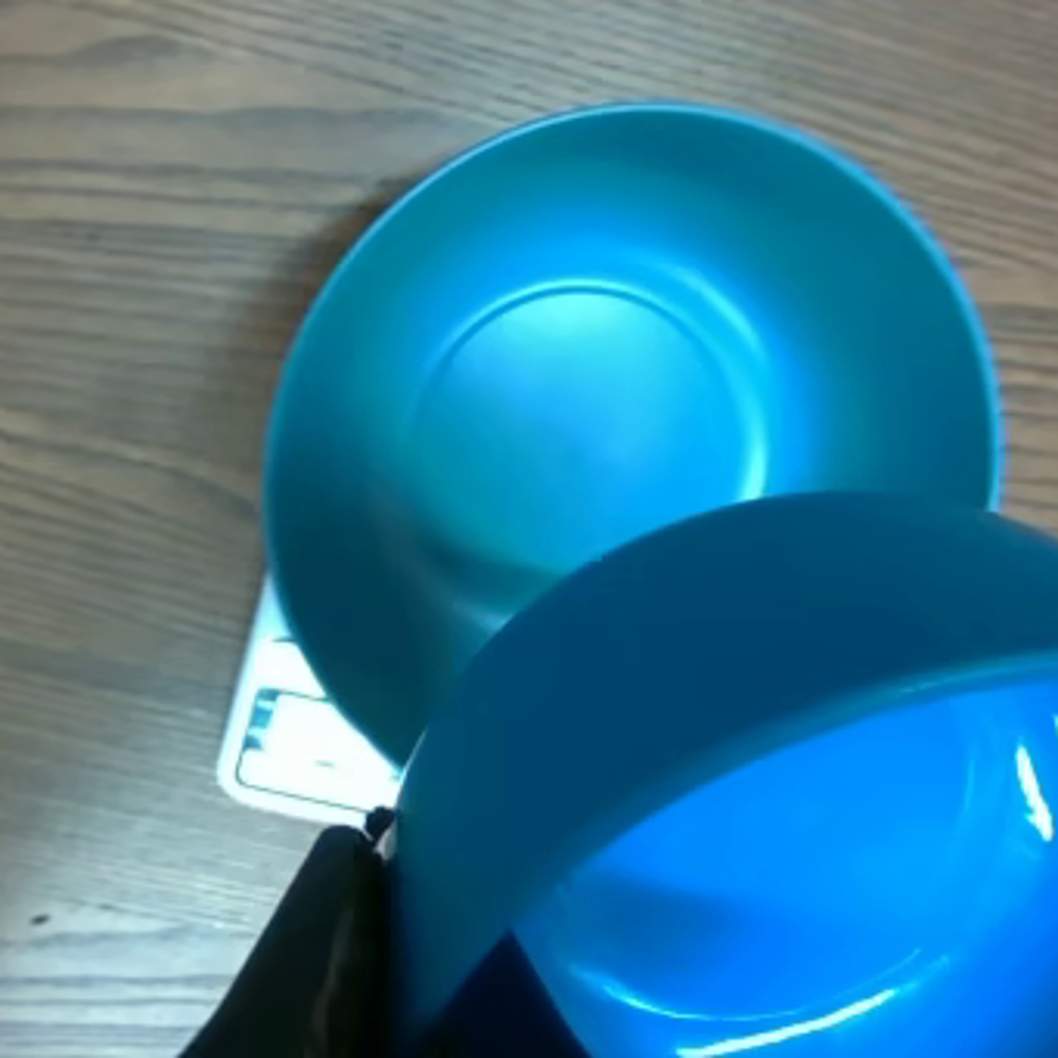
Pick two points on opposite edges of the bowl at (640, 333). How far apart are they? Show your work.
Physical span ~ 15.6 cm
Edges: (265, 529), (930, 239)
Span in the image = sqrt((930 - 265)**2 + (529 - 239)**2) = 725 px
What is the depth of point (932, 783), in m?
0.109
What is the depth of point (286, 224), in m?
0.304
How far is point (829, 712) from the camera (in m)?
0.064
